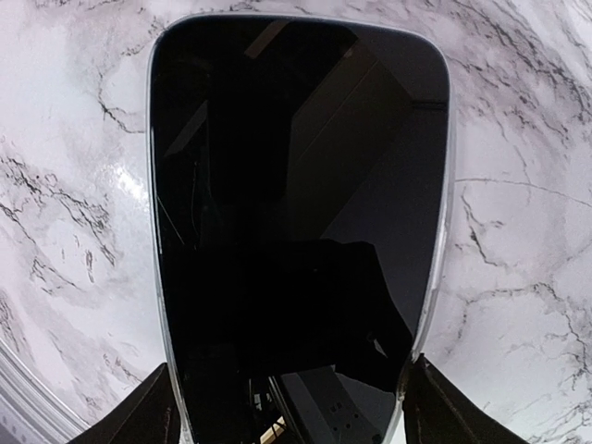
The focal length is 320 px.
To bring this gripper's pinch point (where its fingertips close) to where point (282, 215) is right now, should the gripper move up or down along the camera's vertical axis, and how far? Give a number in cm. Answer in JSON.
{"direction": "up", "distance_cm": 5.3}

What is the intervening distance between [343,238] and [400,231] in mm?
17

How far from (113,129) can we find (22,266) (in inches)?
3.29

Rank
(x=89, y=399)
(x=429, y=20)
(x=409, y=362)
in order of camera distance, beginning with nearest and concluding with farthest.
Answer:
1. (x=429, y=20)
2. (x=409, y=362)
3. (x=89, y=399)

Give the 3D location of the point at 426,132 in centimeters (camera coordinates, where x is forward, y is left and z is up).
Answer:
(8.5, -4.1, 2.6)

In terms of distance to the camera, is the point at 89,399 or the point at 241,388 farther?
the point at 89,399

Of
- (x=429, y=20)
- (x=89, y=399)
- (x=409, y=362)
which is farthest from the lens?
(x=89, y=399)

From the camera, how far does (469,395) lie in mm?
102

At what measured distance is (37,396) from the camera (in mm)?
132

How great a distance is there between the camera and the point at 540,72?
0.08 m

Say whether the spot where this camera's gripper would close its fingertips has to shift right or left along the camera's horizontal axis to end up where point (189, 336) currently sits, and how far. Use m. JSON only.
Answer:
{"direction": "left", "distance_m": 0.033}

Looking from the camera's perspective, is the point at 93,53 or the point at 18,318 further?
the point at 18,318

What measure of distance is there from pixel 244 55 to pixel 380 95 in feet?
0.13

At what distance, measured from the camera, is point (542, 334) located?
0.10m

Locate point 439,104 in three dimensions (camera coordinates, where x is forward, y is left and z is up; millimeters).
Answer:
(84, -45, 35)

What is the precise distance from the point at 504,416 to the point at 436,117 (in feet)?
0.44

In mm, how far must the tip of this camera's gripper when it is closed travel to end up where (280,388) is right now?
8

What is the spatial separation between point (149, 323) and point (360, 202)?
0.284 ft

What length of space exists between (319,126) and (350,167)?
1.4 centimetres

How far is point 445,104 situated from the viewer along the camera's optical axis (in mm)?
84

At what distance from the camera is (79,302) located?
0.361 feet

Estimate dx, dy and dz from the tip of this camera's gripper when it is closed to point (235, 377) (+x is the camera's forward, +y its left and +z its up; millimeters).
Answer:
(3, 19, -1)

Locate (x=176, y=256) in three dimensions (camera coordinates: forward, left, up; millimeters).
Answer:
(92, 34, -11)

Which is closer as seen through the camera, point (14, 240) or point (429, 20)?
point (429, 20)

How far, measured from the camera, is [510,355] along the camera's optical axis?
9.8 centimetres

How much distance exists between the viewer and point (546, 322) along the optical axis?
0.09m

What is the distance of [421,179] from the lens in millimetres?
88
